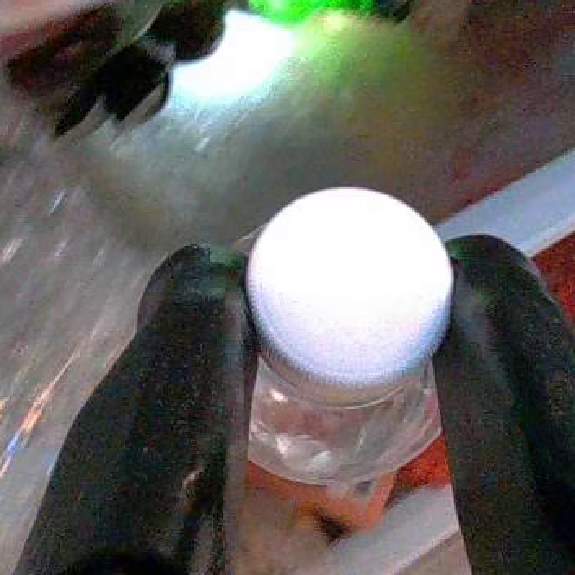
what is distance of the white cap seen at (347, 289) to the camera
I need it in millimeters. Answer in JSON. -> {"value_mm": 90}
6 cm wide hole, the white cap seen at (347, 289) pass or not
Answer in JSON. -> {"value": true}
